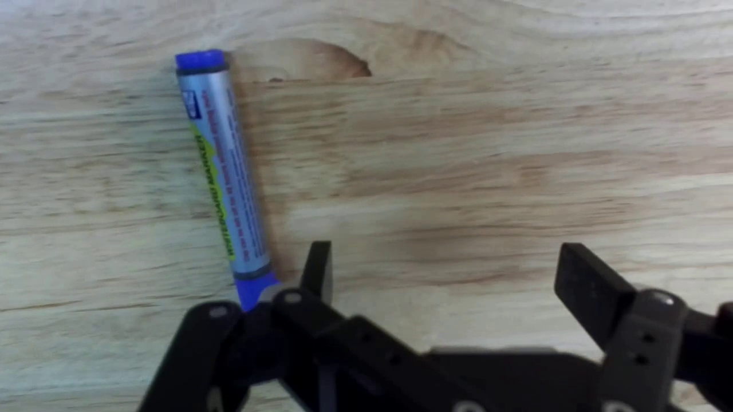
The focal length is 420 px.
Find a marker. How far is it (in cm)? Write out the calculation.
Location: (225, 177)
Edges: (207, 182), (250, 173)
Apparent size = sqrt((250 - 207)^2 + (182 - 173)^2) = 44 px
Real size ≈ 1.6 cm
Depth = focal length * real size / apparent size = 420 * 1.6 / 44 = 15.3 cm
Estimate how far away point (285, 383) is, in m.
0.116
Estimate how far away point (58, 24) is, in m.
0.154
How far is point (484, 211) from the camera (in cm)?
19.6
